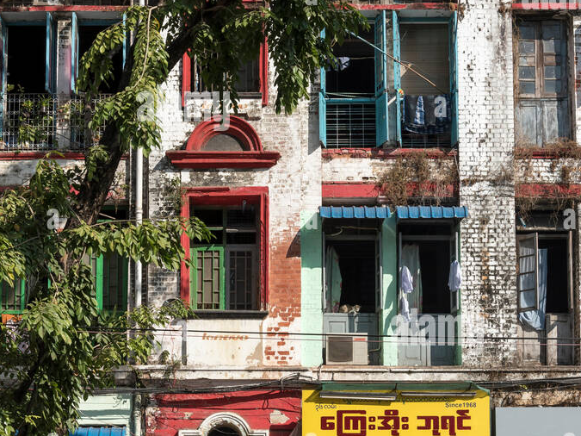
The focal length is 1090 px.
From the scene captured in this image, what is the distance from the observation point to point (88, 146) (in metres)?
14.5

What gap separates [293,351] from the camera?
14709 millimetres

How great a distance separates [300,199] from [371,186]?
0.97 m

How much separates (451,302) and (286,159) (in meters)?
2.94

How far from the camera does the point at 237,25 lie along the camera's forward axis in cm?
1007

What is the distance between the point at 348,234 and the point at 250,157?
5.68 ft

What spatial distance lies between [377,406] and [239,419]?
5.91ft

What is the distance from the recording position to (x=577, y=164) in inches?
602

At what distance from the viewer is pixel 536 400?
14.9 m

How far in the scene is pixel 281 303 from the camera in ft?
48.4

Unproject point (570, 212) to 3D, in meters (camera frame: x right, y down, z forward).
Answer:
(3.73, -0.09, 15.12)

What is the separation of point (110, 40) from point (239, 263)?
6.16 metres

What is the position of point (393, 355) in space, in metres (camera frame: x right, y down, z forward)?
(1.36, 1.82, 14.93)

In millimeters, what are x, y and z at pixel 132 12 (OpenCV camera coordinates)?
(-1402, -1824, 9554)

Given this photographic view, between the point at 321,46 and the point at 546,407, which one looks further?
the point at 546,407

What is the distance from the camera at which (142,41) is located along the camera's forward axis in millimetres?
9388

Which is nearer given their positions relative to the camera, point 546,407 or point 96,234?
point 96,234

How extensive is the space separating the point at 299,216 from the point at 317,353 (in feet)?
6.01

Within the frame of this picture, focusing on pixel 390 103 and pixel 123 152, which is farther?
pixel 390 103

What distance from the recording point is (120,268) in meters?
14.8

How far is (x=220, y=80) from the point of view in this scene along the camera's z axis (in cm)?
1069
